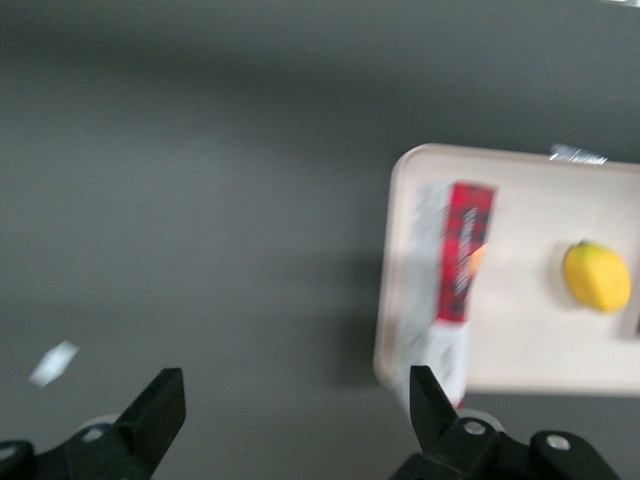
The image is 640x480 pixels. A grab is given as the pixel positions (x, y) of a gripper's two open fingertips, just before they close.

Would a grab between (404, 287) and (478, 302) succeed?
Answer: Yes

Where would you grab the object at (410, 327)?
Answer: [[403, 285], [480, 293]]

